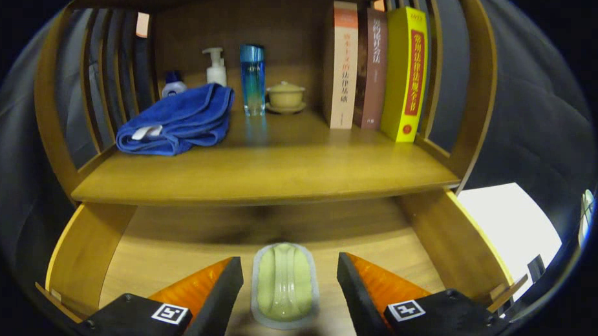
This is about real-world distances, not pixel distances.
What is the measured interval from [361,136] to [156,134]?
315 mm

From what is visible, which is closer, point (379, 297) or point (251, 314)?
point (379, 297)

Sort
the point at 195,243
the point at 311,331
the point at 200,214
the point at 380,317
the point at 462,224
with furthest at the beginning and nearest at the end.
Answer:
1. the point at 200,214
2. the point at 195,243
3. the point at 462,224
4. the point at 311,331
5. the point at 380,317

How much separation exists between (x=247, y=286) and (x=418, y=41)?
459 mm

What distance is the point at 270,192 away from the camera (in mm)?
197

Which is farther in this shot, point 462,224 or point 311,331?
point 462,224

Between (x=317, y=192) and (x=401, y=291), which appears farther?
(x=317, y=192)

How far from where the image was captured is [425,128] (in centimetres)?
29.3

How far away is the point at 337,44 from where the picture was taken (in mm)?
280

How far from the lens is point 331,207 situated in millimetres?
351

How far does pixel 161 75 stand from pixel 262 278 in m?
0.537

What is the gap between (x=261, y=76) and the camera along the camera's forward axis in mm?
397

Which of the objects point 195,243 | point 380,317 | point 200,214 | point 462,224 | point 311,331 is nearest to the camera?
point 380,317

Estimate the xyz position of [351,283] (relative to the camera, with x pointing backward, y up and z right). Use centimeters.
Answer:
(-10.6, -7.9, 3.3)

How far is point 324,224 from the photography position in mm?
316

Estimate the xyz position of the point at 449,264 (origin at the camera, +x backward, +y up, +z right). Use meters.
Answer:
(-0.199, -0.143, 0.205)

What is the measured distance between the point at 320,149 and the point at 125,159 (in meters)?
0.304

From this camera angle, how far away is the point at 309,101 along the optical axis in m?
0.487

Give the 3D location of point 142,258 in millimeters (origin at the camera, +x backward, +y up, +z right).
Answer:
(-222, -154, -232)

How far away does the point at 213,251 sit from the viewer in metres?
0.259

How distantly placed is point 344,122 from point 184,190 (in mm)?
282

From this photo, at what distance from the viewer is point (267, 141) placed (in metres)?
0.305

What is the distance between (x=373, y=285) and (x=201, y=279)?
103mm
